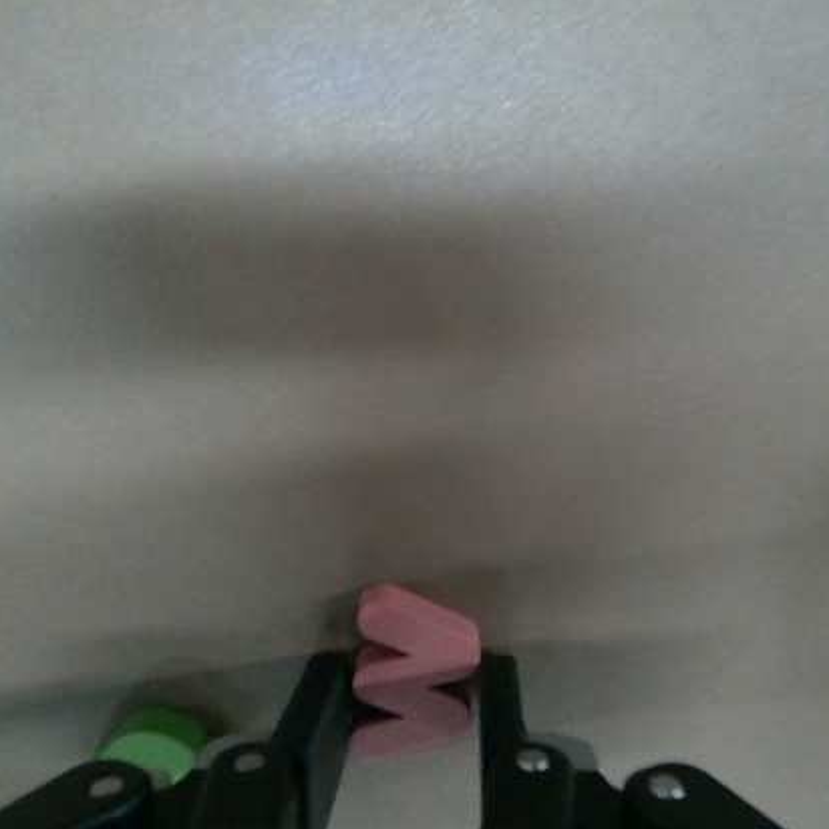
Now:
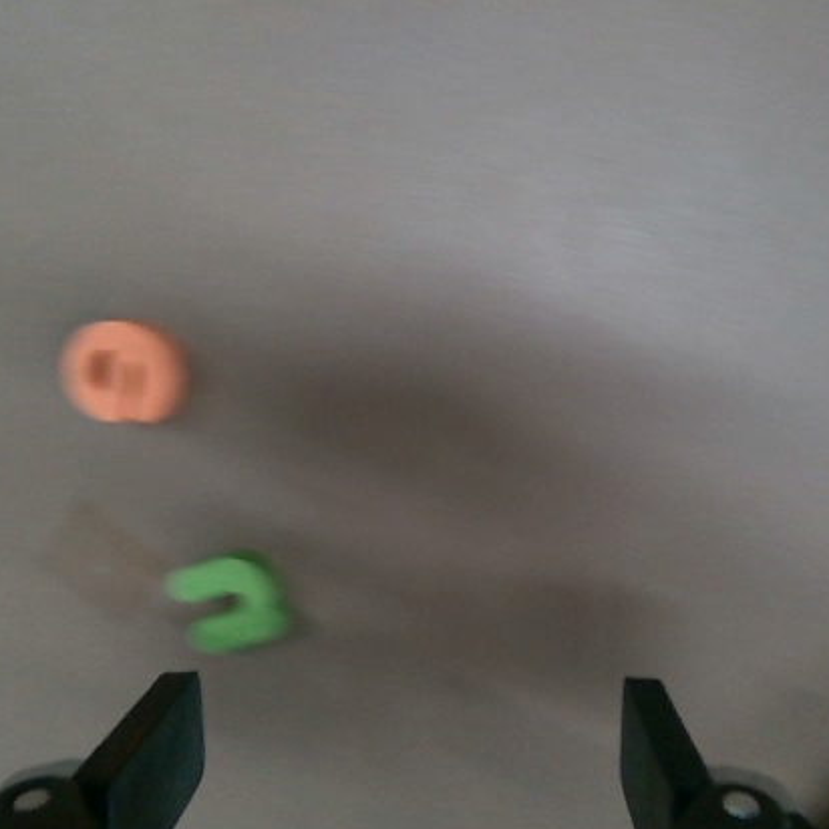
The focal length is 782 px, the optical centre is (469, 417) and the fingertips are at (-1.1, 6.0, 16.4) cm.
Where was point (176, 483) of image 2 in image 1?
[4, 696]
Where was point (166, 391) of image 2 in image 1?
out of view
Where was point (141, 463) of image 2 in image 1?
out of view
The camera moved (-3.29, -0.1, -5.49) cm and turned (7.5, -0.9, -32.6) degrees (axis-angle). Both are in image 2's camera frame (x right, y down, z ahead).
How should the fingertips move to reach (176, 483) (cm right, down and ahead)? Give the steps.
Match in image 1: (4, 696)
Lens distortion: small
Without the rotation = (4, 696) rotated by (-7.5, 0.9, 32.6) degrees = (-101, 502)
Parallax in x = -101 - 176 = -277 px
Pixels from centre = -101 - 469 = -570 px
Depth = (focal length * move right - pixels from centre * move ahead) / parallax = (782 * (-3.29) - (-570) * (-5.49)) / (-277) = (-2572.78 - 3129.3) / (-277) = -5702.08 / (-277) = 20.6 cm
Right of the camera = (x - centre x) * depth / focal length = (176 - 469) * 20.6 / 782 = -7.7 cm
Down from the camera = (y - centre y) * depth / focal length = (483 - 417) * 20.6 / 782 = 1.7 cm
Offset = (right, down, depth) - fingertips = (-7.7, 1.7, 20.6) - (-1.1, 6.0, 16.4) = (-6.6, -4.3, 4.2) cm
Is that point where the fingertips would close? no
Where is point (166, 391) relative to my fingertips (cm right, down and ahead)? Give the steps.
Match in image 1: out of view, so can't triangulate
Estimated depth: about 19.2 cm
Right of the camera = (x - centre x) * depth / focal length = (166 - 469) * 19.2 / 782 = -7.4 cm
Down from the camera = (y - centre y) * depth / focal length = (391 - 417) * 19.2 / 782 = -0.6 cm
Offset = (right, down, depth) - fingertips = (-7.4, -0.6, 19.2) - (-1.1, 6.0, 16.4) = (-6.3, -6.6, 2.8) cm
Is that point where the fingertips would close? no
